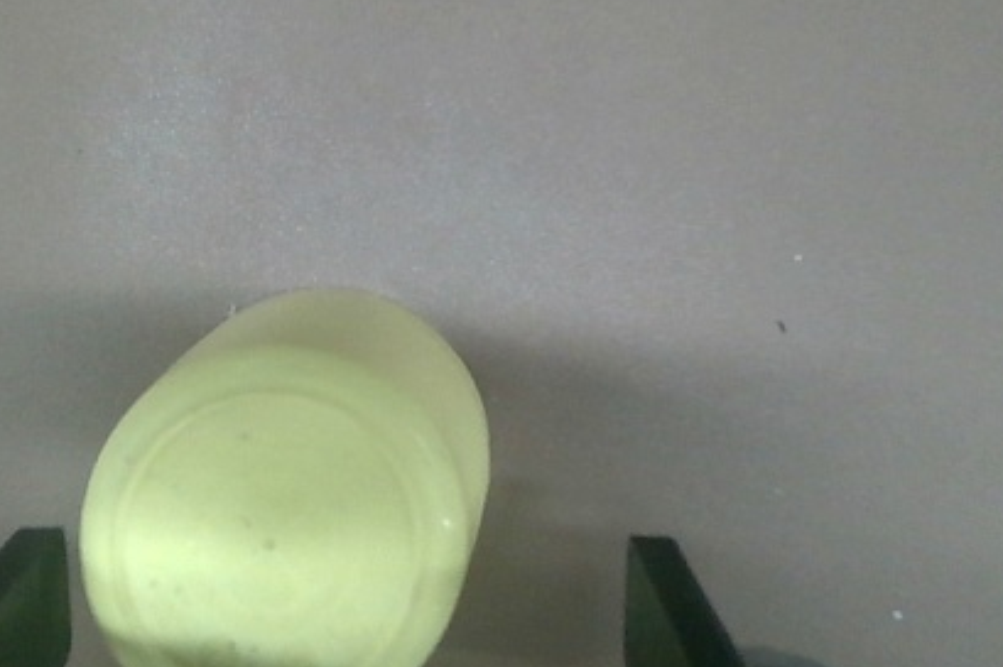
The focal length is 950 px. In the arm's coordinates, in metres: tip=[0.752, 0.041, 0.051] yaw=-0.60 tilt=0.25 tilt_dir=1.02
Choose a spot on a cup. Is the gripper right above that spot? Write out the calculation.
Cup: pixel (288, 521)
Going straight down, the gripper lands at: (355, 560)
Error right in the picture ~ -0.008 m
Error up in the picture ~ 0.013 m
Picture right, in the arm's axes = (cos(yaw), sin(yaw)) = (cos(-0.60), sin(-0.60)) = (0.825, -0.565)
Picture up, in the arm's axes = (-sin(yaw), cos(yaw)) = (0.565, 0.825)
Move = error right * picture right + error up * picture up = -0.008 * (0.825, -0.565) + 0.013 * (0.565, 0.825) = (0.001, 0.015) m
New position = tip + move = (0.752, 0.041) + (0.001, 0.015) = (0.753, 0.056) m
Distance to move = sqrt(0.001**2 + 0.015**2) = 0.015 m
Lined up (within 0.02 m)? 0.015 < 0.02, so yes
